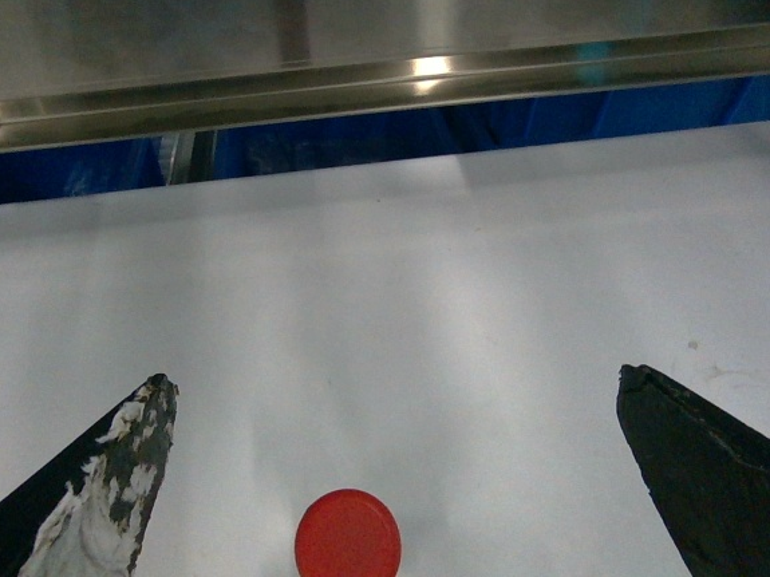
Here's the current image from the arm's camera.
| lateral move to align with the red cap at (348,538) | 1.0 cm left |
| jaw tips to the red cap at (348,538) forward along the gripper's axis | 3.9 cm |
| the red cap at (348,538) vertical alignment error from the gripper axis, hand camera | 10.7 cm down |
